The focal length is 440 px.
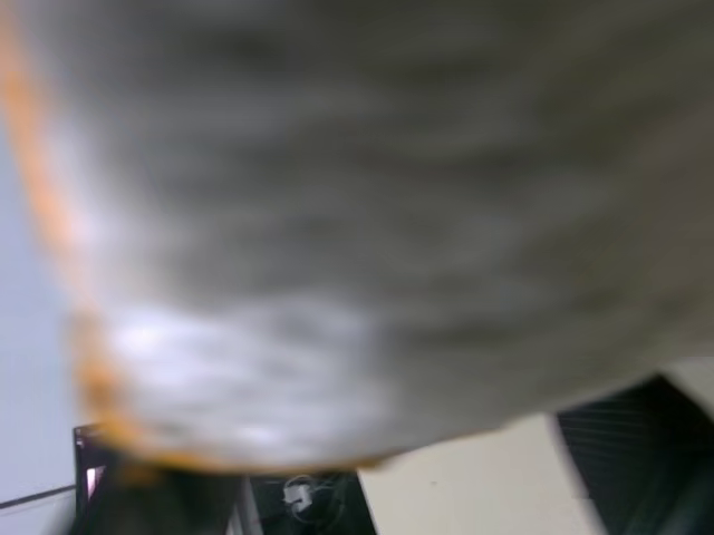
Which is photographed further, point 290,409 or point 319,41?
point 290,409

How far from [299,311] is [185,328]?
0.02 meters

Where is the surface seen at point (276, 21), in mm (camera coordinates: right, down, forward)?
(-8, -25, 44)

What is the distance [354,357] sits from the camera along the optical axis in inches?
2.48

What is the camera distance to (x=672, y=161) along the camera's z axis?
51 millimetres

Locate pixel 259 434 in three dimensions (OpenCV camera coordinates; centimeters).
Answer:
(-1.6, 2.7, 7.2)

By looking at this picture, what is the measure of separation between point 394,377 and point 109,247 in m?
0.04

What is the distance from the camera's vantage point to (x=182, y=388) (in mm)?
65

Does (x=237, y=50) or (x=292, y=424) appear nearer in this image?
(x=237, y=50)

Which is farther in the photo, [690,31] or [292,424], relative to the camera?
[292,424]

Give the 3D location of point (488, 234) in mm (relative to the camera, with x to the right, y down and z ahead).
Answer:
(16, -5, 55)

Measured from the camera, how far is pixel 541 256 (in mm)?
56

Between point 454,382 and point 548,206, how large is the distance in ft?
0.10

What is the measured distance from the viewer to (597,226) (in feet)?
0.18

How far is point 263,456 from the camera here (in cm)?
7.5

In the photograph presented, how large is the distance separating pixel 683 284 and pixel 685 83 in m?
0.03

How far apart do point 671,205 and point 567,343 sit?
23 millimetres

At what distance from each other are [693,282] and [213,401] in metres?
0.07

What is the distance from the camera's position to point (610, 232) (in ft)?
0.18

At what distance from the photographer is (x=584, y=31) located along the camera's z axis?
0.143 feet

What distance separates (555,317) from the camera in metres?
0.06
